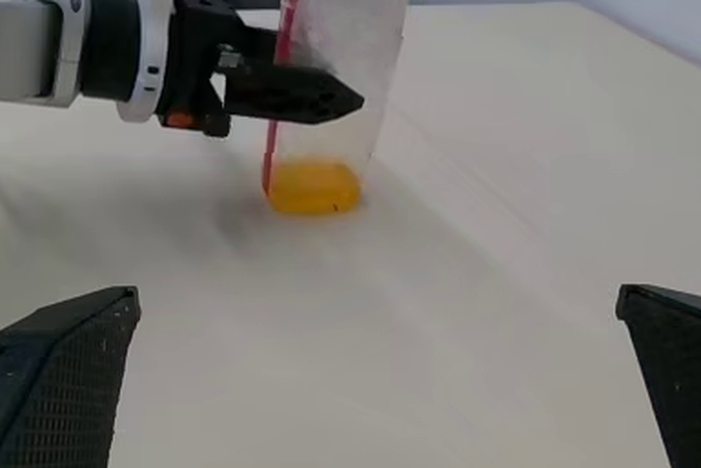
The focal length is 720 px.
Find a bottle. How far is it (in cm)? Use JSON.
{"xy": [343, 11], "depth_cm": 34.0}
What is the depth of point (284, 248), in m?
0.38
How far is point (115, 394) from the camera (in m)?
0.09
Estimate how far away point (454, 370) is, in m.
0.32
